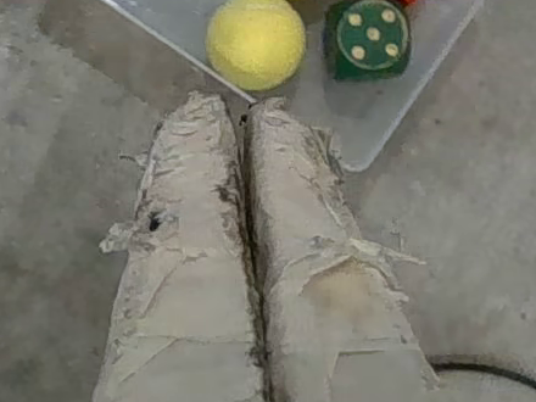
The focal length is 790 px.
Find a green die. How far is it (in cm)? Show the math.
Pixel: (364, 21)
Edge pixels: (323, 42), (409, 34)
Size in the image = sqrt((409 - 323)^2 + (42 - 34)^2) = 86 px
Actual size ≈ 5.4 cm
Depth = focal length * actual size / size in the image = 790 * 5.4 / 86 = 49.6 cm
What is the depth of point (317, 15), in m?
0.541
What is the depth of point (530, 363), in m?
0.545
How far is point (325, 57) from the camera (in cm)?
53.7
